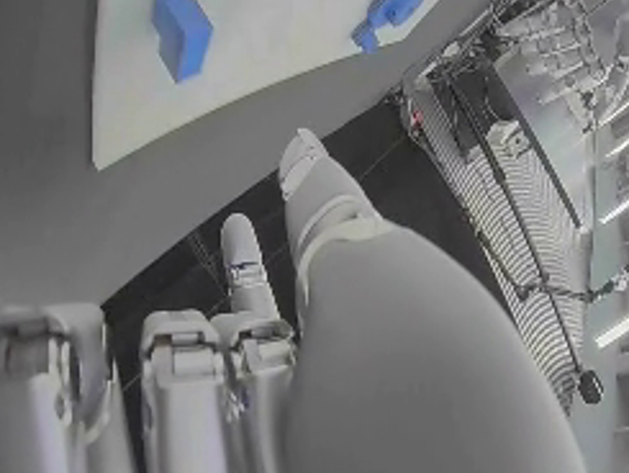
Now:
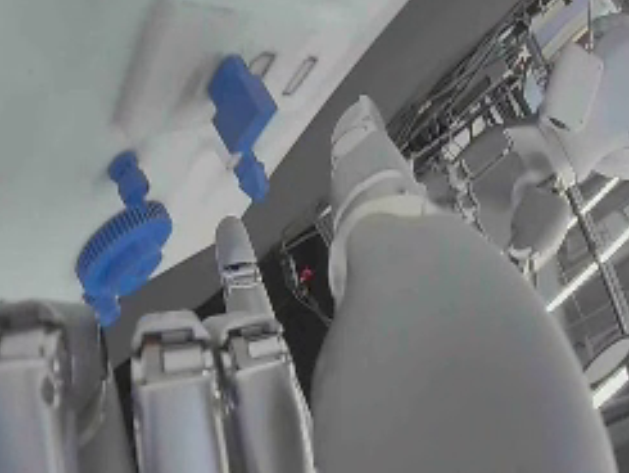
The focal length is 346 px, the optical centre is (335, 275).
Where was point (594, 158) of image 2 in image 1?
out of view
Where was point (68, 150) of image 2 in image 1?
out of view
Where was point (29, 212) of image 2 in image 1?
out of view
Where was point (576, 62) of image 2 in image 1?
out of view
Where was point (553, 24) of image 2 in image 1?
out of view
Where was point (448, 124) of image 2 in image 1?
out of view
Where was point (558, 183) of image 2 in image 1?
out of view
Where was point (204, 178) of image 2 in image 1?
out of view
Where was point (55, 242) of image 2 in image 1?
out of view
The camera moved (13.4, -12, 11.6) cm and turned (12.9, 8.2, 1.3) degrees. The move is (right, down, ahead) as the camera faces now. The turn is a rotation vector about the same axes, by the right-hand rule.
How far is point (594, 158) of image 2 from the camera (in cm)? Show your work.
Same point in image 1: out of view, so can't triangulate
Estimated depth ≈ 22.3 cm
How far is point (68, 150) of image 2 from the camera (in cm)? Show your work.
Same point in image 1: out of view, so can't triangulate
Estimated depth ≈ 10.1 cm
